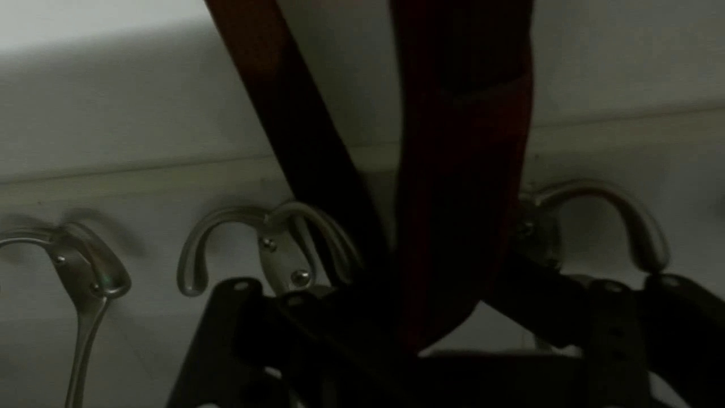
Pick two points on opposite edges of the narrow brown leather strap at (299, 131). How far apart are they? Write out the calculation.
Physical size: about 2.2 cm
Endpoints: (272, 145), (330, 117)
Size in the image = sqrt((330 - 272)^2 + (145 - 117)^2) = 64 px
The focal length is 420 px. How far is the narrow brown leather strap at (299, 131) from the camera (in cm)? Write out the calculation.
Depth = focal length * physical size / size in the image = 420 * 2.2 / 64 = 14.4 cm
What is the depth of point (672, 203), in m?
0.14
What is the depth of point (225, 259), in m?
0.17
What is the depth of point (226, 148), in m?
0.17
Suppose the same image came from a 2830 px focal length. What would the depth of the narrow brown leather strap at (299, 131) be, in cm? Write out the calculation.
Depth = focal length * physical size / size in the image = 2830 * 2.2 / 64 = 97.3 cm
